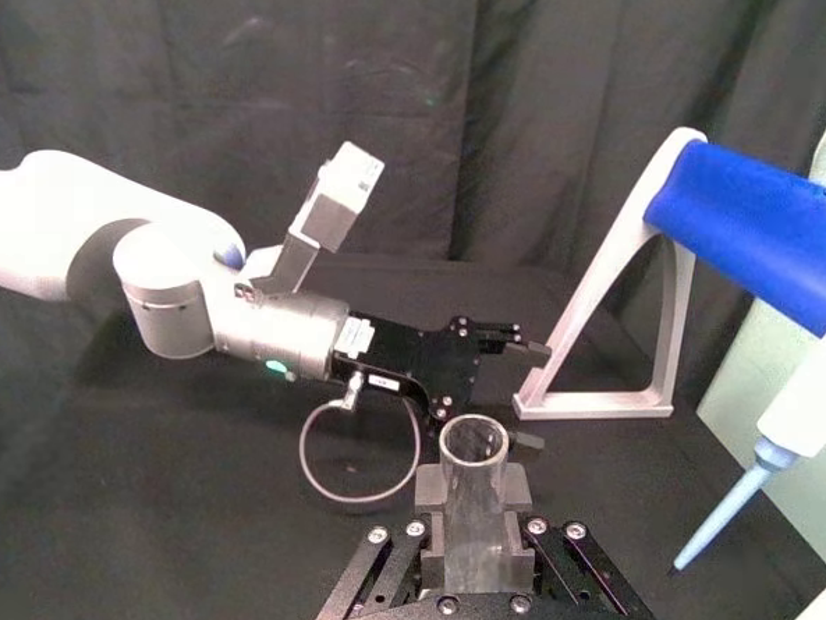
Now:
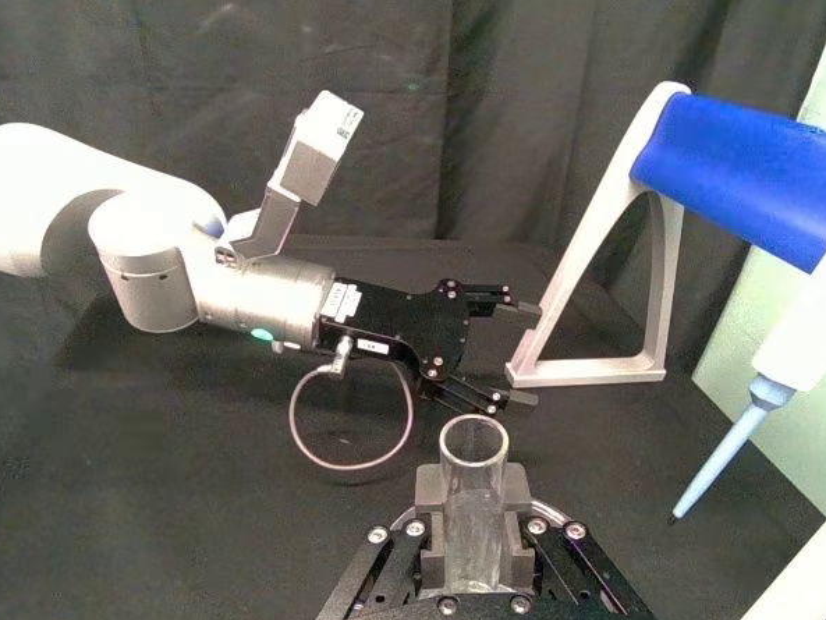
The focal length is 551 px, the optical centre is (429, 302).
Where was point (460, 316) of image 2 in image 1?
[470, 356]
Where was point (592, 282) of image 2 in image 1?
[603, 311]
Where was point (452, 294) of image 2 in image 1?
[463, 332]
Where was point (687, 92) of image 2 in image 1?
[703, 139]
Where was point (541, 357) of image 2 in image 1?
[549, 389]
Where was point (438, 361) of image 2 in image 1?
[447, 401]
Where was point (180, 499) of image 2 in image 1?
[190, 524]
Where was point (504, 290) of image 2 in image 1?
[515, 329]
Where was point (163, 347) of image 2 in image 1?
[178, 366]
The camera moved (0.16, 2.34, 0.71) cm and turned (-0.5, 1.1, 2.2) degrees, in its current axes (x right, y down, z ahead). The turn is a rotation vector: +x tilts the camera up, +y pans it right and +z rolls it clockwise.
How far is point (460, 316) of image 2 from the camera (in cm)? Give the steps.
Match in image 1: (470, 356)
Lens distortion: small
With the camera's turn undone = (470, 356) rotated by (0.5, -1.1, -2.2) degrees = (461, 350)
Shift in y = 350 - 316 = 34 px
Pixels from centre = 350 - 302 = 48 px
Depth = (focal length * move down - pixels from centre * move ahead) / shift = (551 * 2.34 - 48 * 0.71) / 34 = (1289.34 - 34.08) / 34 = 1255.26 / 34 = 36.9 cm
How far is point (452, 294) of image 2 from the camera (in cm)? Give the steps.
Match in image 1: (463, 332)
Lens distortion: small
With the camera's turn undone = (463, 332) rotated by (0.5, -1.1, -2.2) degrees = (453, 326)
Shift in y = 326 - 294 = 32 px
Pixels from centre = 326 - 302 = 24 px
Depth = (focal length * move down - pixels from centre * move ahead) / shift = (551 * 2.34 - 24 * 0.71) / 32 = (1289.34 - 17.04) / 32 = 1272.3 / 32 = 39.8 cm
